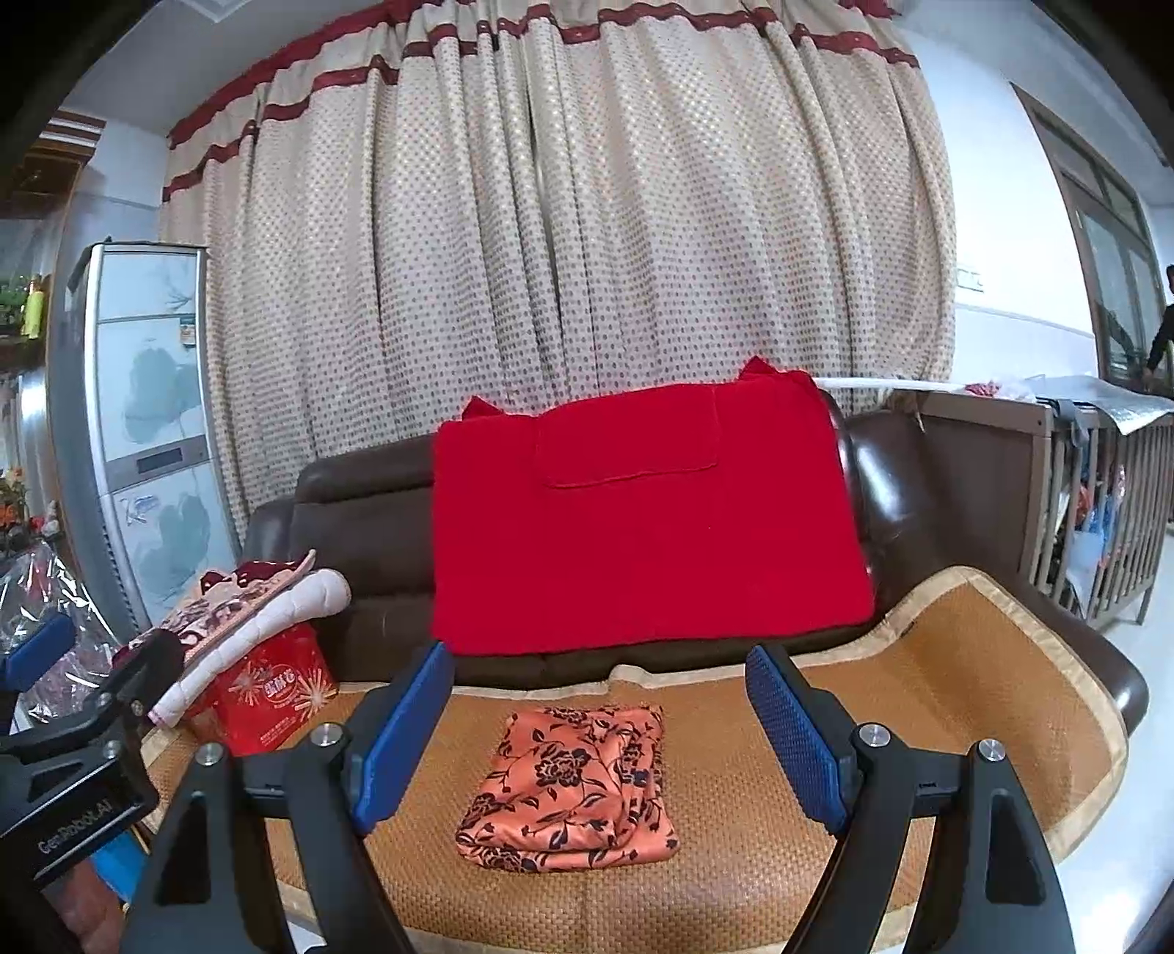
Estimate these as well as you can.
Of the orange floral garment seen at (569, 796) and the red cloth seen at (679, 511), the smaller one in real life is the orange floral garment.
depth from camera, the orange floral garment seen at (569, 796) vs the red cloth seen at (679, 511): closer
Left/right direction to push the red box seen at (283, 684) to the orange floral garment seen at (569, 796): right.
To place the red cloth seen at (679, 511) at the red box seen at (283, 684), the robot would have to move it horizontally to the left in the image.
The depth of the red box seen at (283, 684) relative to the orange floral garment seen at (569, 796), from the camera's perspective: farther.
